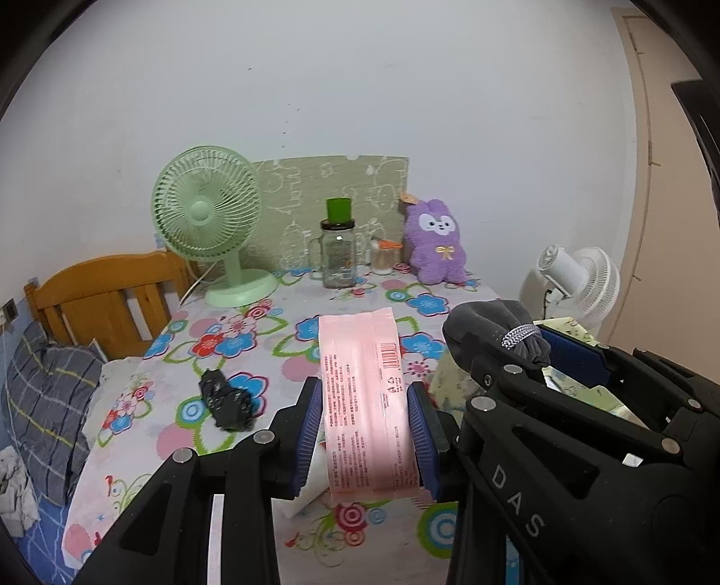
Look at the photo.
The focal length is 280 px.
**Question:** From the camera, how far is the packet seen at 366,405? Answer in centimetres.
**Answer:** 11.5 centimetres

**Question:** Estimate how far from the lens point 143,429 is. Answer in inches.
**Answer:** 9.8 inches

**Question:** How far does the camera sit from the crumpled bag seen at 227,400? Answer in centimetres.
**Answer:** 26.4 centimetres

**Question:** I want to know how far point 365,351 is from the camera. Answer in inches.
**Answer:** 5.0 inches

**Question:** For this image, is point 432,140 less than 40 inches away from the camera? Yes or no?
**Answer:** Yes

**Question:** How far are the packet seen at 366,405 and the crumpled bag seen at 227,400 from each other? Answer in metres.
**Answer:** 0.216 metres

